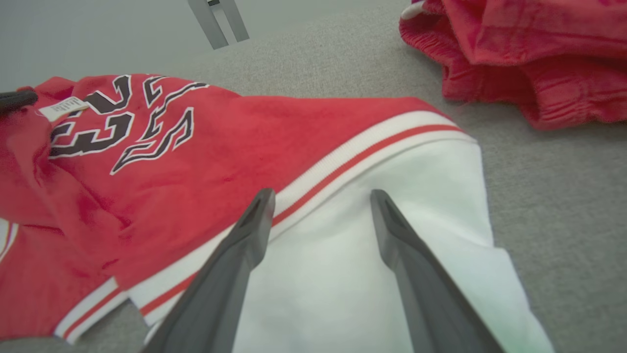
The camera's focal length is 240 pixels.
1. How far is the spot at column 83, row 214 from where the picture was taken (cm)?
Estimated at 12.9cm.
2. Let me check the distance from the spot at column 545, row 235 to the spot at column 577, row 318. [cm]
Straight line: 2.8cm.
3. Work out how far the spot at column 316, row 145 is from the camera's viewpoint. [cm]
11.7cm or so.
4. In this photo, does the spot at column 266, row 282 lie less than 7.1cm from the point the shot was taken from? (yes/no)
no
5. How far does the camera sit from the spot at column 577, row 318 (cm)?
Looks like 7.2cm.
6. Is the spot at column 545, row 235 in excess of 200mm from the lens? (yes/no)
no
